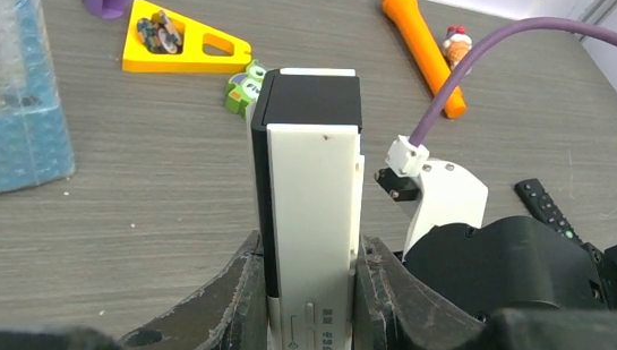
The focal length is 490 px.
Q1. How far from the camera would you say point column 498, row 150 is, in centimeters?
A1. 61.6 cm or so.

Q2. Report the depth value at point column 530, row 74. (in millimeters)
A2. 771 mm.

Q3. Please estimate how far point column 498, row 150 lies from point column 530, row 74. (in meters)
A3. Just about 0.231 m.

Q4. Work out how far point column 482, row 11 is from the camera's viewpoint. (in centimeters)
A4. 88.3 cm, roughly.

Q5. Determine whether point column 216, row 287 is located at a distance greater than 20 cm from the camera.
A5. No.

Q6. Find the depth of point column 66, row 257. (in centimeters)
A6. Depth: 35.4 cm.

